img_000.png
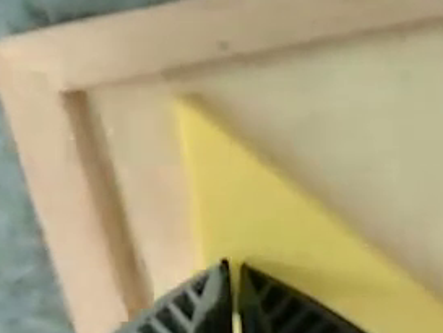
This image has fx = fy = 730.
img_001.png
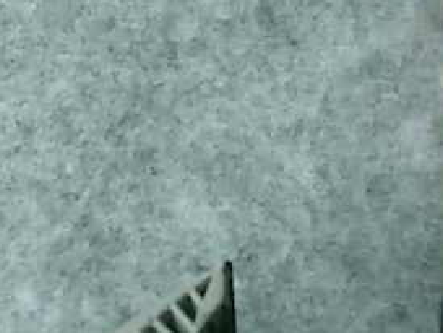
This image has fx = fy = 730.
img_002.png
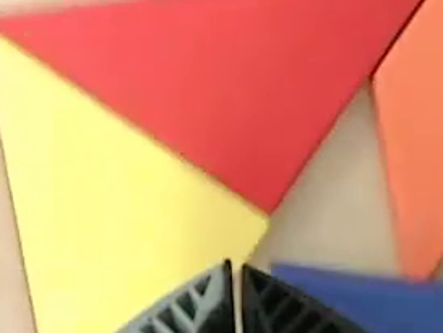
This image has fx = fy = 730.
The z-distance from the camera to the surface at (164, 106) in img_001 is 19 centimeters.
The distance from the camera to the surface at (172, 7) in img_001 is 19 centimeters.
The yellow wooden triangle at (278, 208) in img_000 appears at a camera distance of 12 centimeters.
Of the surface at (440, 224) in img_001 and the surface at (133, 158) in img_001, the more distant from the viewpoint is the surface at (133, 158) in img_001.
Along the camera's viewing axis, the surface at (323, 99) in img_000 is 12 centimeters out.
